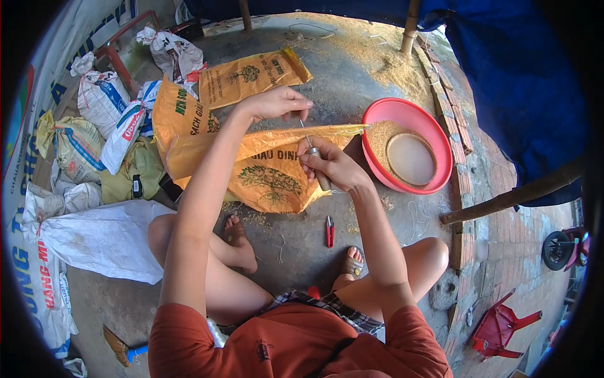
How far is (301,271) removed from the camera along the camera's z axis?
26.09 inches

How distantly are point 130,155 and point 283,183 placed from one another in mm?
814

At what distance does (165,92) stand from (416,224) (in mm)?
1055

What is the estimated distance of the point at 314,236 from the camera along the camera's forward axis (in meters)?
0.71

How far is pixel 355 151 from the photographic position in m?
0.82

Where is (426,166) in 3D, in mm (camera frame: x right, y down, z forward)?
(611, -104, 790)

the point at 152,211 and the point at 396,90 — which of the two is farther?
the point at 396,90

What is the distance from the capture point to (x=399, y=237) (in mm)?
718

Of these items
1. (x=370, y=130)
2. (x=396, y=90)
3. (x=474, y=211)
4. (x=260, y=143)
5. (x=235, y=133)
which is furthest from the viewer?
(x=396, y=90)

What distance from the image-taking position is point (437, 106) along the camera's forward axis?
91.6 centimetres

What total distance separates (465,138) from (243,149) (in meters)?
1.22

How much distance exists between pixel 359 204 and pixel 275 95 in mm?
227

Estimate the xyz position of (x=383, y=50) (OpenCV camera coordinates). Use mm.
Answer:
(657, -1083, 1138)

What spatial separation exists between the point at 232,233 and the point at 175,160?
15.29 inches

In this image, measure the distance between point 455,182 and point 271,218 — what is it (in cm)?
90.4

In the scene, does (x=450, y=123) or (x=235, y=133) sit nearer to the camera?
(x=235, y=133)

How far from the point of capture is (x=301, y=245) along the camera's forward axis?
0.70 meters

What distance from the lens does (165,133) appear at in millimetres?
372

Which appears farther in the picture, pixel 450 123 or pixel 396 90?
pixel 396 90

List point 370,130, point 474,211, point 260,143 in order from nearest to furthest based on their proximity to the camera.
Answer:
1. point 260,143
2. point 474,211
3. point 370,130

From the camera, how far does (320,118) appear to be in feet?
2.86

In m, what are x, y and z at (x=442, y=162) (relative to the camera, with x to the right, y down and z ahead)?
(0.669, -0.121, 0.722)

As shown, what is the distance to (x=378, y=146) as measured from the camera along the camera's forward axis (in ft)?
2.62
